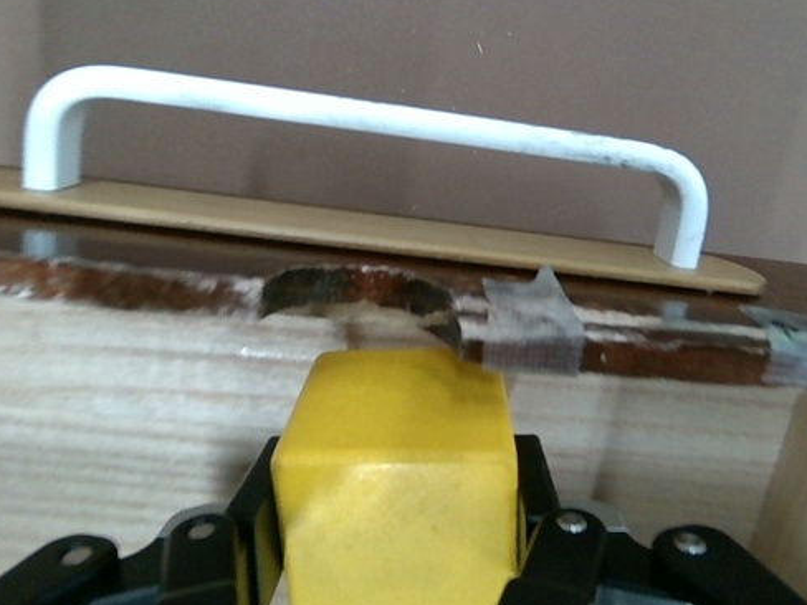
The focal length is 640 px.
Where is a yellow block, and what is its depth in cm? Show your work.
Location: (396, 470)
Endpoints: (275, 487), (516, 487)
Size in pixels = 516 − 275 = 241 px
Actual size ≈ 4.8 cm
Distance from the camera = focal length × actual size / size in pixels = 640 × 4.8 / 241 = 12.7 cm
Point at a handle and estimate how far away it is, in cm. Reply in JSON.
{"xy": [50, 138], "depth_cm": 14.1}
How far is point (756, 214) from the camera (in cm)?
32.2
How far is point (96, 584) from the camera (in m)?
0.102
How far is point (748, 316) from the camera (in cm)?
13.9
